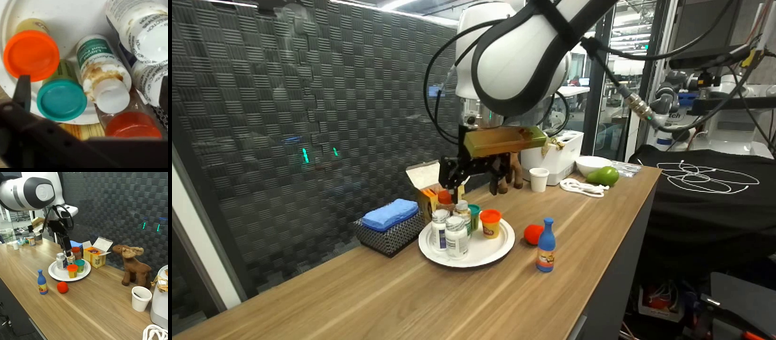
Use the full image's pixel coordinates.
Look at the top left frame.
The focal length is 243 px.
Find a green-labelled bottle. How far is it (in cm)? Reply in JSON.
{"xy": [99, 62], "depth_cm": 21.5}
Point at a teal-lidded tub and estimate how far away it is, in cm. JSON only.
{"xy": [62, 100], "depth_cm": 23.6}
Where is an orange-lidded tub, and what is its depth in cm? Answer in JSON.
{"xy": [31, 56], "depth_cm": 21.7}
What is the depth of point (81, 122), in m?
0.307
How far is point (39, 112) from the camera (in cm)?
29.5
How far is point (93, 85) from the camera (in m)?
0.211
